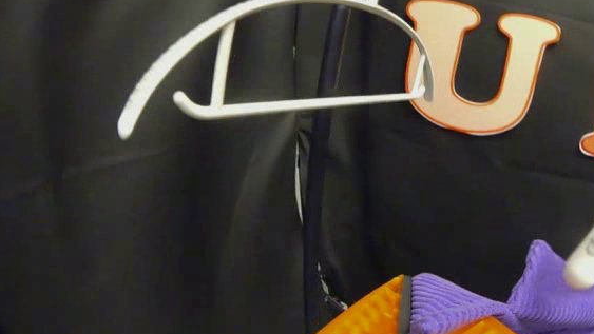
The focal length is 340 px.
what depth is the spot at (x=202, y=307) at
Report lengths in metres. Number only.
0.729
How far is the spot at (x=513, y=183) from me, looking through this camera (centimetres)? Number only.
64.1
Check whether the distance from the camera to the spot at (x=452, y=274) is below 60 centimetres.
No.
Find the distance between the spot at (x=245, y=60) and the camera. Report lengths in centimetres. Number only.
66.3
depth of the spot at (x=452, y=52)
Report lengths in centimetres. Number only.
61.4
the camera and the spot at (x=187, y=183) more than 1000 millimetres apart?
No.
